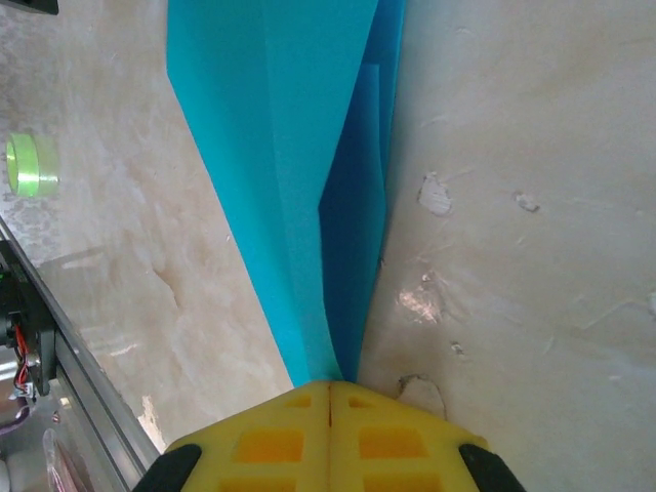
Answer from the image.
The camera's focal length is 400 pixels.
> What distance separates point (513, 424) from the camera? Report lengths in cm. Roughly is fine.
Roughly 7 cm.
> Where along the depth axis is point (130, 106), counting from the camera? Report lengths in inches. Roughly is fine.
Roughly 7 in.
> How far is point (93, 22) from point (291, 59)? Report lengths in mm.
Roughly 160 mm.
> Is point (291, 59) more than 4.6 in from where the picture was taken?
No.
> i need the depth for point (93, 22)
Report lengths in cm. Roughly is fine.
Roughly 19 cm.
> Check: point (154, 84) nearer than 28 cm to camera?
Yes.
